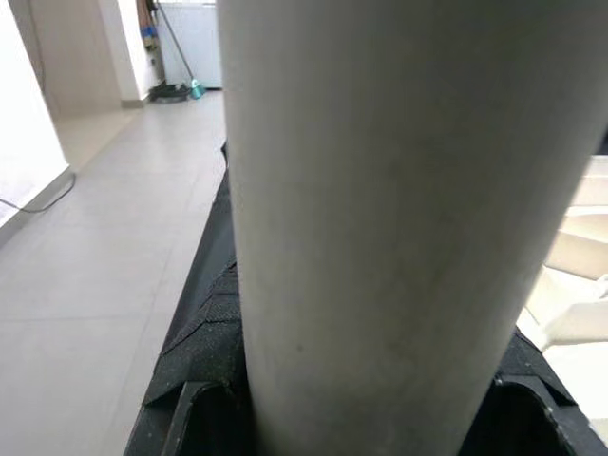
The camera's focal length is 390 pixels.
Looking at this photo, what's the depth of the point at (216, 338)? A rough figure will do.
3 inches
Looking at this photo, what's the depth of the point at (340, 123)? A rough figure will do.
2 inches
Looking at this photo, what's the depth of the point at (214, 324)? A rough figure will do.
3 inches
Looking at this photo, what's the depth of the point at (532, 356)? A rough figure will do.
3 inches
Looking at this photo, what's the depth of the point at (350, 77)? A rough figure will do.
2 inches
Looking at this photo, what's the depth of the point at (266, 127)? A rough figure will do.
2 inches
